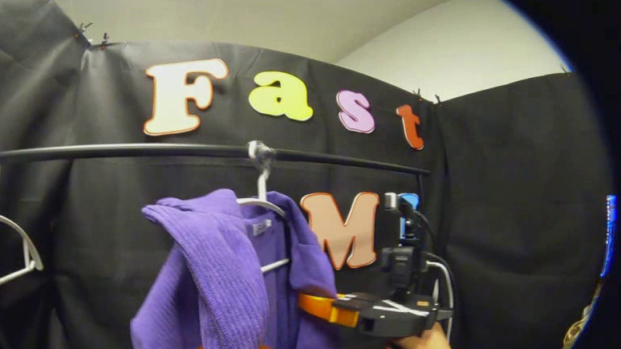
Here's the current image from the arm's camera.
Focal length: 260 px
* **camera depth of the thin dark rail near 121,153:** 23.1 cm
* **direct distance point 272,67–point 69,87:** 73.3 cm
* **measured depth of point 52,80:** 39.2 cm
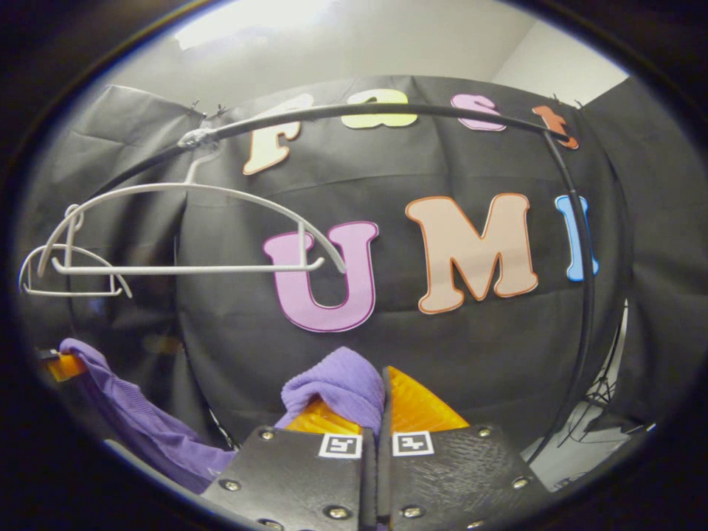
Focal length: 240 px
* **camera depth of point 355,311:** 54.7 cm
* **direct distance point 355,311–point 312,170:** 44.1 cm
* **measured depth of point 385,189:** 55.7 cm
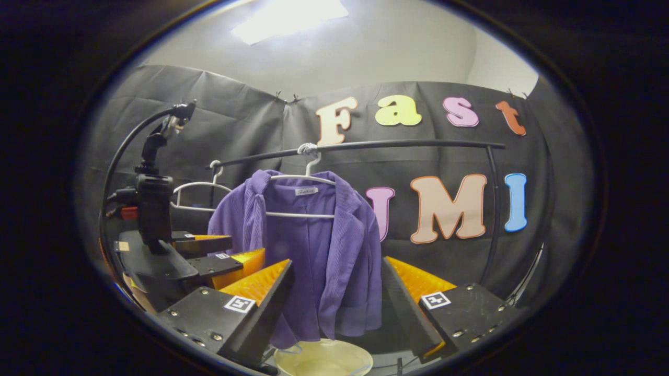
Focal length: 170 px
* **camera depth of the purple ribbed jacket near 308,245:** 36.2 cm
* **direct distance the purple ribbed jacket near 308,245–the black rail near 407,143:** 34.8 cm
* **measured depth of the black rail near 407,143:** 33.5 cm
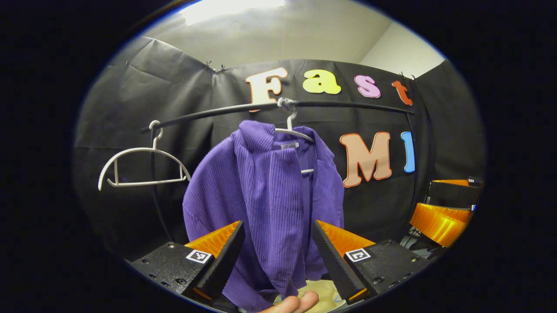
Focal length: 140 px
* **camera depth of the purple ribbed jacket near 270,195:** 17.0 cm
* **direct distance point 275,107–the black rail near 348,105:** 19.1 cm
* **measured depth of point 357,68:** 69.3 cm
